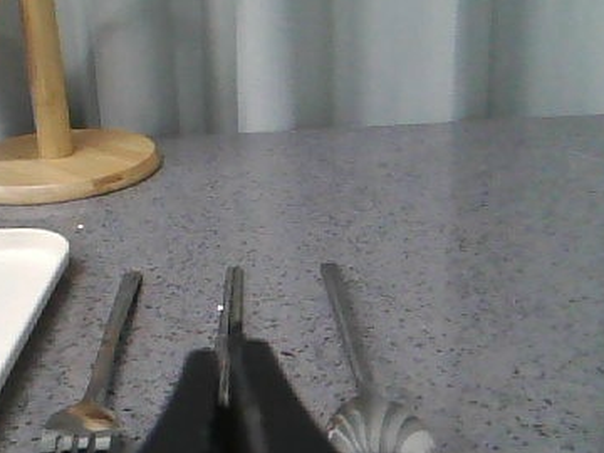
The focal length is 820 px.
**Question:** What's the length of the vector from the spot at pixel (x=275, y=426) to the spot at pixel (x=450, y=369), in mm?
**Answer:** The estimated distance from the spot at pixel (x=450, y=369) to the spot at pixel (x=275, y=426) is 257 mm.

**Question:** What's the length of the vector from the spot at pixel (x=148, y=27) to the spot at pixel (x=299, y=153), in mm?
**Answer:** The estimated distance from the spot at pixel (x=299, y=153) to the spot at pixel (x=148, y=27) is 160 mm.

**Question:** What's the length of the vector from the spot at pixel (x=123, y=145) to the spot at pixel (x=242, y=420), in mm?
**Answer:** The estimated distance from the spot at pixel (x=242, y=420) to the spot at pixel (x=123, y=145) is 528 mm.

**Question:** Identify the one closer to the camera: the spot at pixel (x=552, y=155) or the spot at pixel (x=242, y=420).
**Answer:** In this photo, of the spot at pixel (x=552, y=155) and the spot at pixel (x=242, y=420), the one closer to the camera is the spot at pixel (x=242, y=420).

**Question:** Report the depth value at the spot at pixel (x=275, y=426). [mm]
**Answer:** The camera is separated from the spot at pixel (x=275, y=426) by 90 mm.

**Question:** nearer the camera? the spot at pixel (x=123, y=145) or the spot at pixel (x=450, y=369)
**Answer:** Weighing the spot at pixel (x=123, y=145) against the spot at pixel (x=450, y=369) for camera distance, the nearer is the spot at pixel (x=450, y=369).

